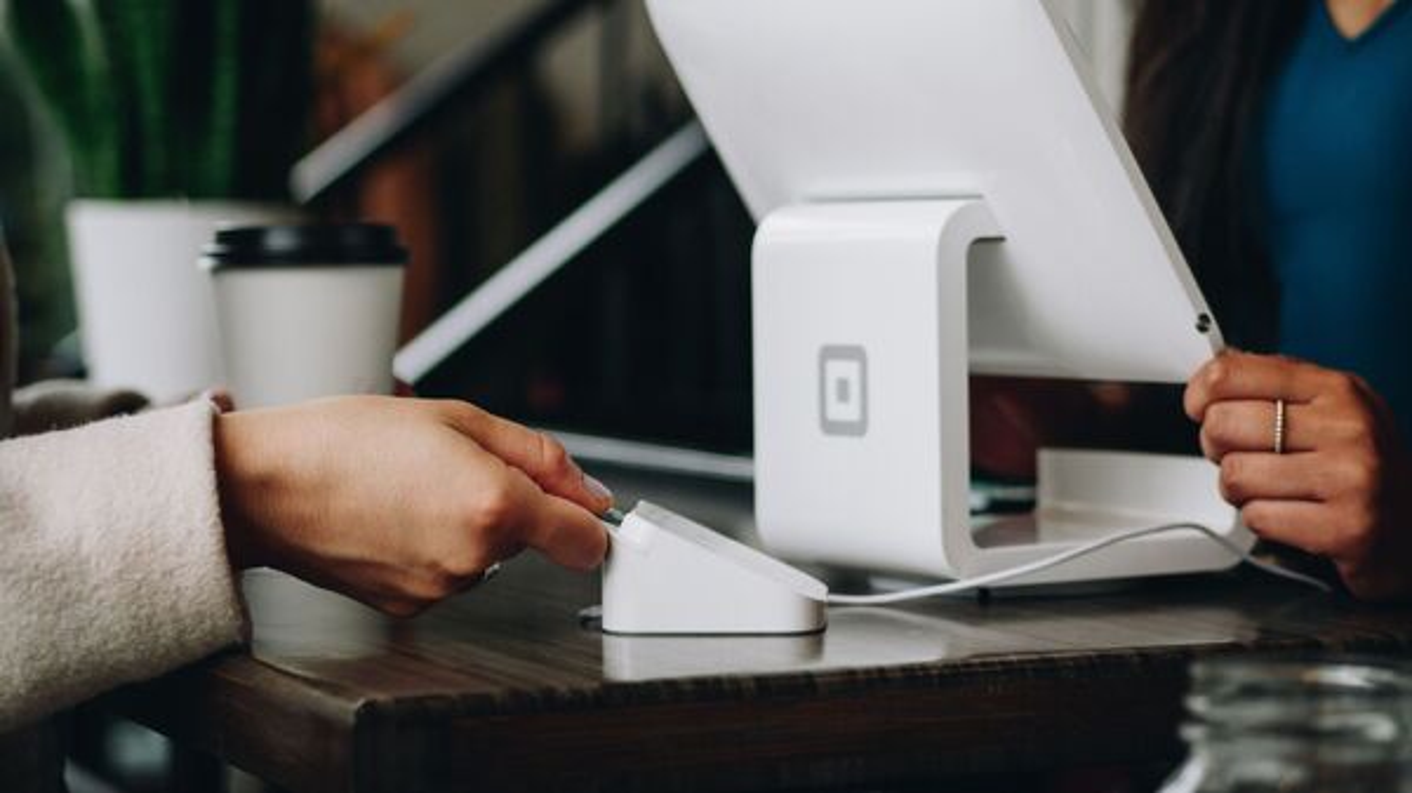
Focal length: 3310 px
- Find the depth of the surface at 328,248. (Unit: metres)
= 1.53
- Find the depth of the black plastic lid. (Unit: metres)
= 1.52
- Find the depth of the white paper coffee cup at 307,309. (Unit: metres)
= 1.52
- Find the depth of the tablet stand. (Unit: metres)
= 1.26
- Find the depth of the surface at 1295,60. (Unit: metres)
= 1.71
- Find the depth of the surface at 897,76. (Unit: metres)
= 1.26
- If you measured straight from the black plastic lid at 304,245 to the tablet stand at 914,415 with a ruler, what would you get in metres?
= 0.38
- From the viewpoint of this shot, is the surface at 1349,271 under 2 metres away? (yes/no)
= yes
